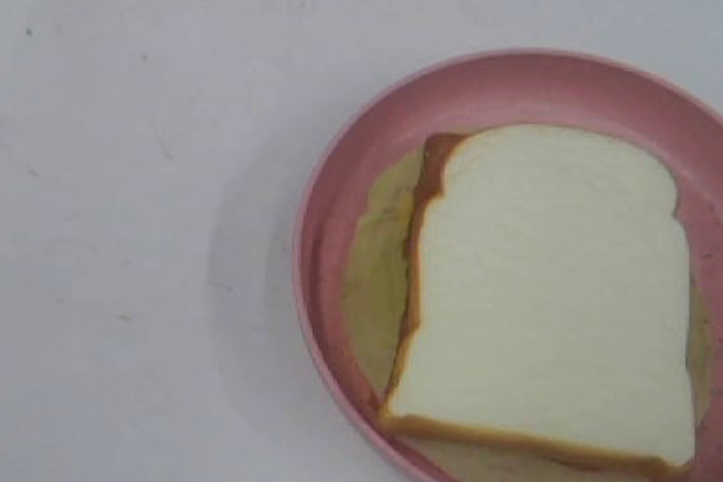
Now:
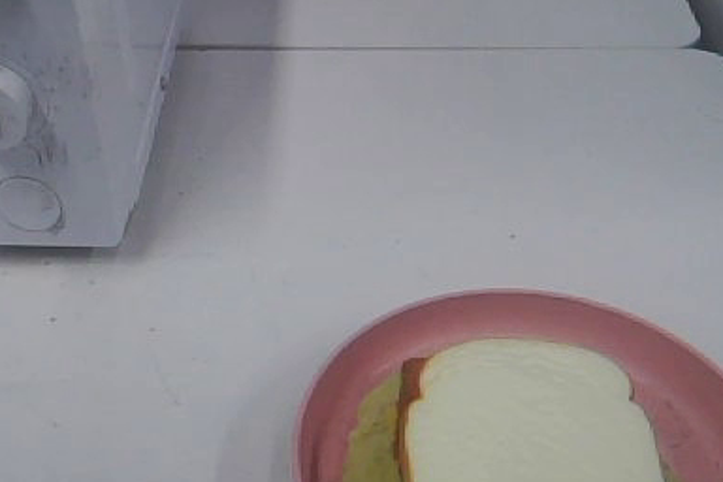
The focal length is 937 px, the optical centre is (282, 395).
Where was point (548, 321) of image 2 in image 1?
[598, 92]
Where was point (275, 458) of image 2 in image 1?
[274, 236]
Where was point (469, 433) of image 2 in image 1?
[489, 244]
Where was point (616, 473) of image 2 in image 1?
[640, 303]
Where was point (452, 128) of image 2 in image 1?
out of view
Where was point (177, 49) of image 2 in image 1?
out of view
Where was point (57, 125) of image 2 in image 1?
out of view
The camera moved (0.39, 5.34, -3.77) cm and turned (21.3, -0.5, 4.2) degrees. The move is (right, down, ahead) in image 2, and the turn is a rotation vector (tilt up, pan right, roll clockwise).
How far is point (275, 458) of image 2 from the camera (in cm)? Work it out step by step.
Match in image 1: (274, 236)
Lens distortion: small
Without the rotation = (274, 236) rotated by (-21.3, 0.5, -4.2) degrees = (284, 589)
Parallax in y = 589 - 458 = 131 px
Pixels from centre = 589 - 395 = 194 px
Depth = (focal length · move down - pixels from centre · move ahead) / parallax = (937 · 5.34 - 194 · (-3.77)) / 131 = (5003.58 - (-731.38)) / 131 = 5734.96 / 131 = 43.8 cm
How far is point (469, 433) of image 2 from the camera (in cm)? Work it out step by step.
Match in image 1: (489, 244)
Lens distortion: small
Without the rotation = (489, 244) rotated by (-21.3, 0.5, -4.2) degrees = (500, 581)
Parallax in y = 581 - 433 = 148 px
Pixels from centre = 581 - 395 = 186 px
Depth = (focal length · move down - pixels from centre · move ahead) / parallax = (937 · 5.34 - 186 · (-3.77)) / 148 = (5003.58 - (-701.22)) / 148 = 5704.8 / 148 = 38.5 cm
